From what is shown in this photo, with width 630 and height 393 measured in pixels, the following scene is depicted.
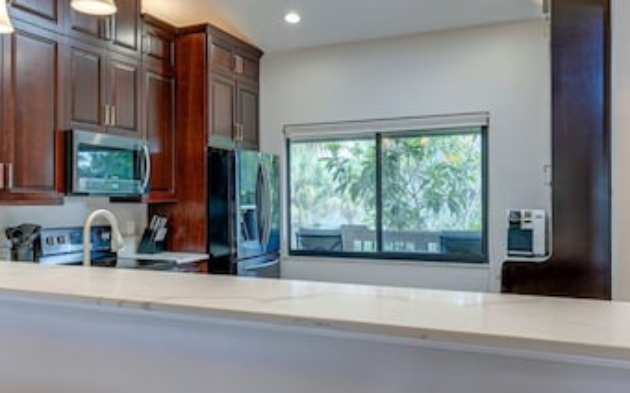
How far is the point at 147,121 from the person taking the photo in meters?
4.16

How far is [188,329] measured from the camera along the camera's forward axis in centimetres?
159

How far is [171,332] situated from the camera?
5.26ft

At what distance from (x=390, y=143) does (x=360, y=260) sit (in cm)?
101

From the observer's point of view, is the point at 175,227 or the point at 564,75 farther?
the point at 175,227

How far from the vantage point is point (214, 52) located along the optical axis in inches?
178

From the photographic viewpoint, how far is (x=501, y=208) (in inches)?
175

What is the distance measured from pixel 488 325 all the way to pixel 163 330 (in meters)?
0.90

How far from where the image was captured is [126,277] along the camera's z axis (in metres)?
1.90

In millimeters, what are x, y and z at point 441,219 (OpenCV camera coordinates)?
(1010, 193, 4658)

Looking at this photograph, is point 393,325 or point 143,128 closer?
point 393,325

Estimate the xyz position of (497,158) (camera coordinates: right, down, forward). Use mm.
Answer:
(1378, -280, 4456)

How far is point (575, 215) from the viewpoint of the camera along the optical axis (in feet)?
10.3

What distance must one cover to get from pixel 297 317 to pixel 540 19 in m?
3.84

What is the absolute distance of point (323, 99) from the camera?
16.4 ft

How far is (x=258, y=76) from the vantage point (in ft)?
17.1

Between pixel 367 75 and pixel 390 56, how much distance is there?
0.76ft

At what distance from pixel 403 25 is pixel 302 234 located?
1.93 metres

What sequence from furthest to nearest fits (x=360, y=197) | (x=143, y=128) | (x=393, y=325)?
(x=360, y=197), (x=143, y=128), (x=393, y=325)

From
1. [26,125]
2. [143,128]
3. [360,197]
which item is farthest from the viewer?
[360,197]

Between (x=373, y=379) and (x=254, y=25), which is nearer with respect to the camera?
(x=373, y=379)

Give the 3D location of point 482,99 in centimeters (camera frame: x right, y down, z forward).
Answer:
(128, -74, 451)

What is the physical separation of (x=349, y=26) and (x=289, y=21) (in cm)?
47
